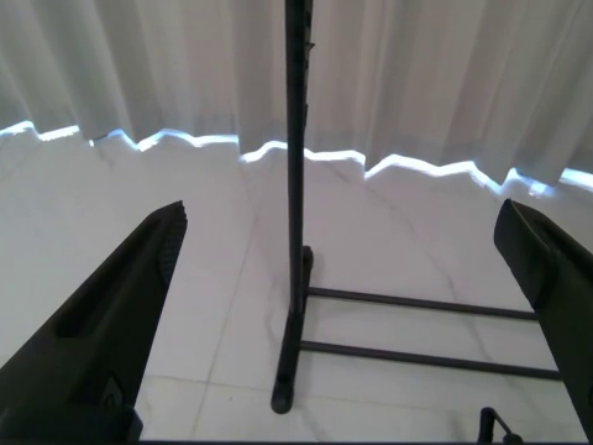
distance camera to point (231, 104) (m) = 1.33
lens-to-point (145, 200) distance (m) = 1.21
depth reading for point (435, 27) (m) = 1.09
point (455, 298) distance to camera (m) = 0.97
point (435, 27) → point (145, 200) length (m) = 0.97
